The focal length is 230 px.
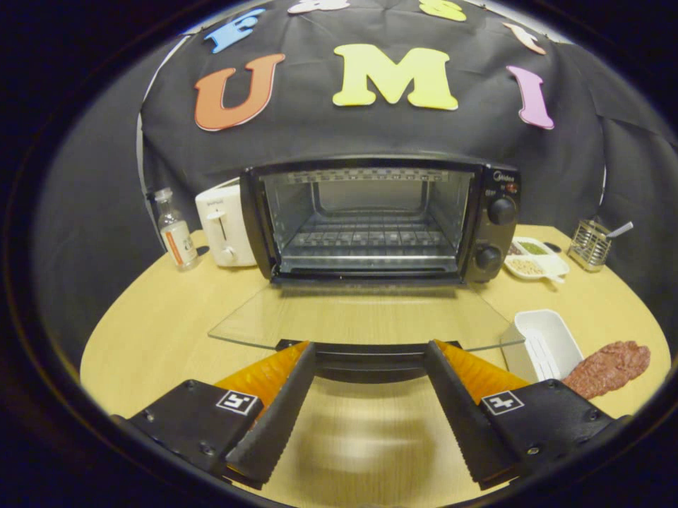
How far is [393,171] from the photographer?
9.18 inches

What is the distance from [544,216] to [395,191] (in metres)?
0.61

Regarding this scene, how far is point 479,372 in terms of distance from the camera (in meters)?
0.08

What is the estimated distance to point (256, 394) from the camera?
0.260ft

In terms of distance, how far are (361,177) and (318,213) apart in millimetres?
264

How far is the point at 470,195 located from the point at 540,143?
643 millimetres

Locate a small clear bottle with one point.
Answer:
[175,229]

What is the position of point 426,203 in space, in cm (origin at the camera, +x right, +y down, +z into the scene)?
(18.9, -12.9, 46.1)

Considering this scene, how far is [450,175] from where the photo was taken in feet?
0.73

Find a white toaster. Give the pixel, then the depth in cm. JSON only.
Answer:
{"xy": [224, 226], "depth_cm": 36.1}

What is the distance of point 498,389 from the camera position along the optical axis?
64mm

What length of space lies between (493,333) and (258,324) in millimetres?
303

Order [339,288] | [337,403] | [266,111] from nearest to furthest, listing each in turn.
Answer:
[337,403], [339,288], [266,111]

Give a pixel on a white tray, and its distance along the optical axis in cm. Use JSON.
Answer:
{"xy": [548, 342], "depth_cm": 15.1}

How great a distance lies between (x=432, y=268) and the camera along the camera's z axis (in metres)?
0.30

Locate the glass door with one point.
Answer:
(368, 314)

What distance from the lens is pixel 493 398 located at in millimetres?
55

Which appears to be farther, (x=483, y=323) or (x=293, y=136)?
(x=293, y=136)

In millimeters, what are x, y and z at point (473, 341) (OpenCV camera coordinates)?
(149, 116, 207)

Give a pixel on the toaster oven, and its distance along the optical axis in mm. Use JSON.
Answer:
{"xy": [378, 219], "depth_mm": 474}

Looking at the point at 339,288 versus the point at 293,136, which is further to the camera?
the point at 293,136

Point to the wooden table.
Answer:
(149,331)

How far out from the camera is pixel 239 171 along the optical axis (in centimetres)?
59.3
